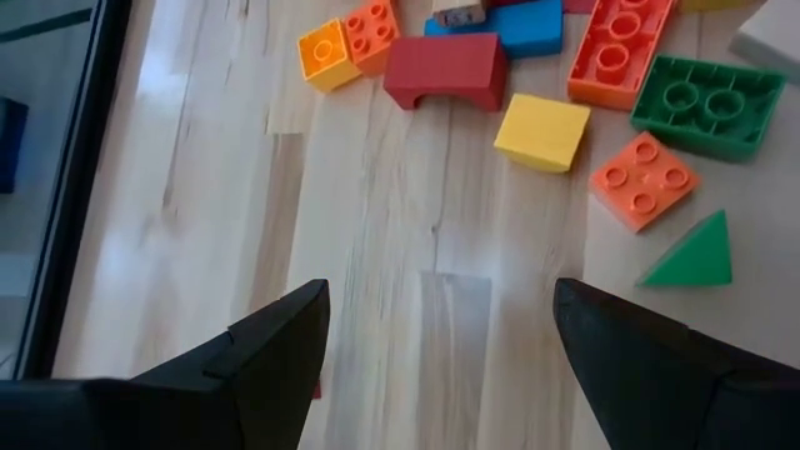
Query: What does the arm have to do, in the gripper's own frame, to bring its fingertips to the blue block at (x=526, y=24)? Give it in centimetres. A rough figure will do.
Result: 5 cm to the right, 8 cm up, 14 cm forward.
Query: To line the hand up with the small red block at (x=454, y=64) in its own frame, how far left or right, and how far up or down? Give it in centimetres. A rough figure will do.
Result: 2 cm to the right, 6 cm up.
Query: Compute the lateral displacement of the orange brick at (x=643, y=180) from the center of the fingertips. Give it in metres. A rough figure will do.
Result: 0.09 m to the right.
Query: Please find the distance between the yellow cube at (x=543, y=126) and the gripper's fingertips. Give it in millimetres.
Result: 123 mm.
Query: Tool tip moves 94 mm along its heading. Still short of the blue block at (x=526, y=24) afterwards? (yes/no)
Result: Yes.
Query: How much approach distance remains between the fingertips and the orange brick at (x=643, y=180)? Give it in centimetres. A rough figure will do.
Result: 8 cm.
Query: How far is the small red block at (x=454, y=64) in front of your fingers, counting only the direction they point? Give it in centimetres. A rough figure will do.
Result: 13 cm.
